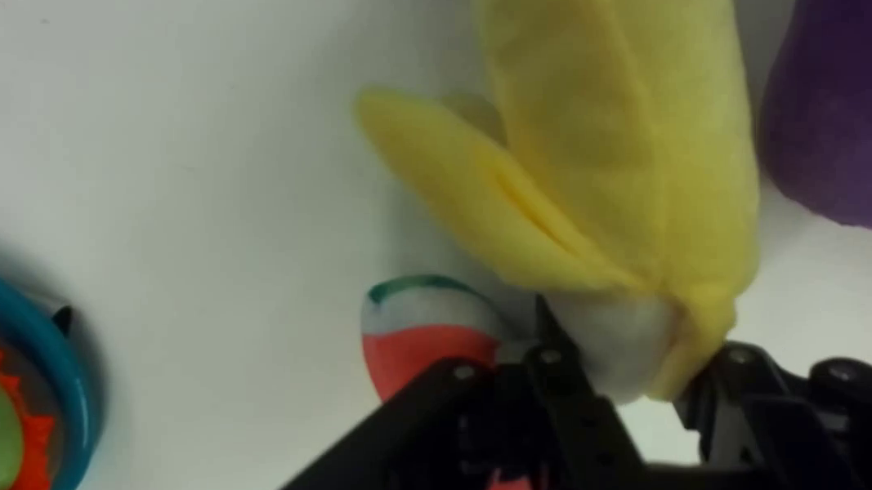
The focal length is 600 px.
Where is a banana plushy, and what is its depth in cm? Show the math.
Pixel: (583, 177)
Edges: (486, 262), (734, 26)
Size in the image = sqrt((734 - 486)^2 + (262 - 26)^2) = 342 px
Physical size: about 7.2 cm
Depth = focal length * physical size / size in the image = 600 * 7.2 / 342 = 12.6 cm
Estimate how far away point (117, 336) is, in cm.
19.5
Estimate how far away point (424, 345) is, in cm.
16.2
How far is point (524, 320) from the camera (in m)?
0.184
